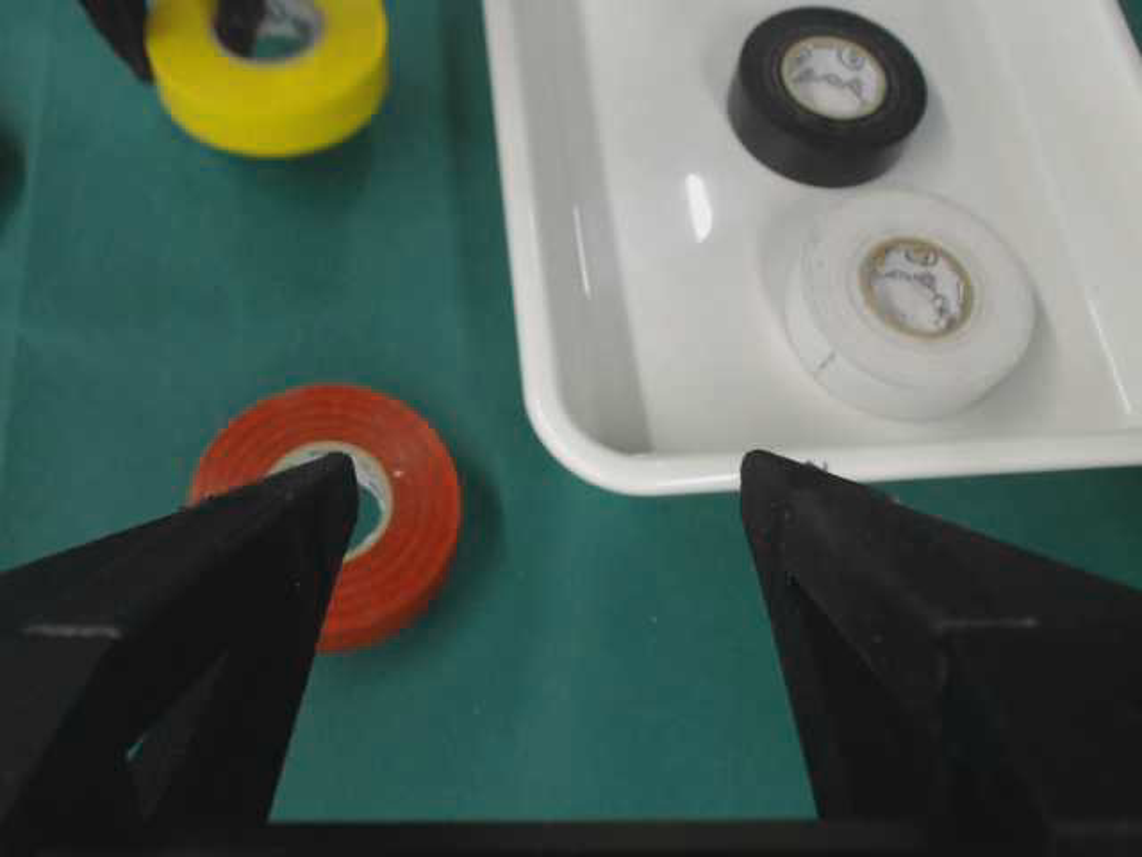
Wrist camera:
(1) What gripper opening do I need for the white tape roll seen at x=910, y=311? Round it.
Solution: 3 in.
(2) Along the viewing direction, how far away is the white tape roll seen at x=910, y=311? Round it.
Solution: 15 in.
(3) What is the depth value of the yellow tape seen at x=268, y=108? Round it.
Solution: 13 in.
